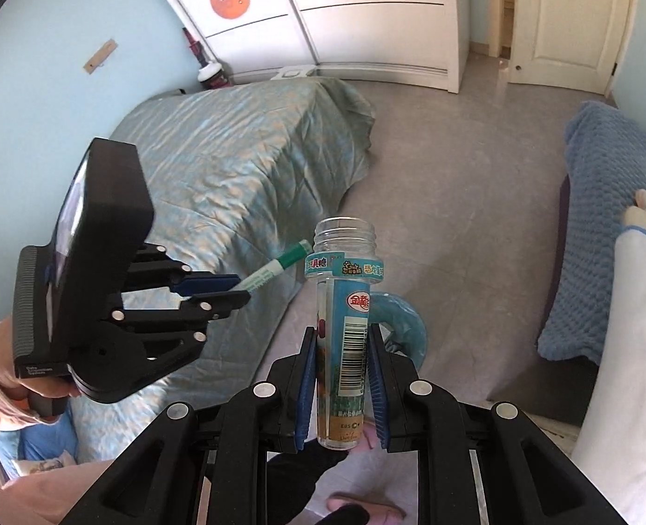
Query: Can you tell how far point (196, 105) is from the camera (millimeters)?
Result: 939mm
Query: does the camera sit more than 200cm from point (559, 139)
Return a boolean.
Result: false
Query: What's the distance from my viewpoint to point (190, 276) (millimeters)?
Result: 196mm
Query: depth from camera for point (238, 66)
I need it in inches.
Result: 61in
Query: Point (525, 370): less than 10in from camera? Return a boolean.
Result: false
